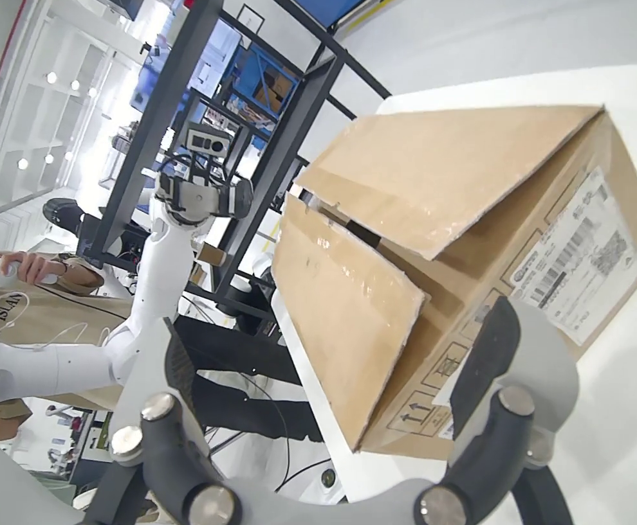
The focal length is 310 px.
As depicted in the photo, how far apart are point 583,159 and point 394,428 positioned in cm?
20.2

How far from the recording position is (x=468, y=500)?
0.054m

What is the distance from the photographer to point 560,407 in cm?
6.9

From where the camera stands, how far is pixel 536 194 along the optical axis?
16.4 centimetres

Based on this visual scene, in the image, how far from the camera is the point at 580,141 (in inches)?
6.10

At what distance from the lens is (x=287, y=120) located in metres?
1.137

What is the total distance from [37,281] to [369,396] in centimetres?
104.3

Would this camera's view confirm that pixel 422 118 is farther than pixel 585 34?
No

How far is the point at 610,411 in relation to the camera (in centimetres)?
20.3

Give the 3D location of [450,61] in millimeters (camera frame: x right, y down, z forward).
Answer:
(756, -1171, 1789)

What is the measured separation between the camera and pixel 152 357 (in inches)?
3.64

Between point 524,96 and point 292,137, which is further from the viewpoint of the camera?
point 292,137

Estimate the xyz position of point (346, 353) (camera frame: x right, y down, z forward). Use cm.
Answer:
(1.9, 7.1, 22.8)

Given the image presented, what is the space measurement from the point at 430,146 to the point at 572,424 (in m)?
0.249

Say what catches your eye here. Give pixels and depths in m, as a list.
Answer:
- box [576, 255]: 0.184 m

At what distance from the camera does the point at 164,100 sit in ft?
2.544

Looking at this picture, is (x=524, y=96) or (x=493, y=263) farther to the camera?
(x=524, y=96)

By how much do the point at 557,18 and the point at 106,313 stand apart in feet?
6.733
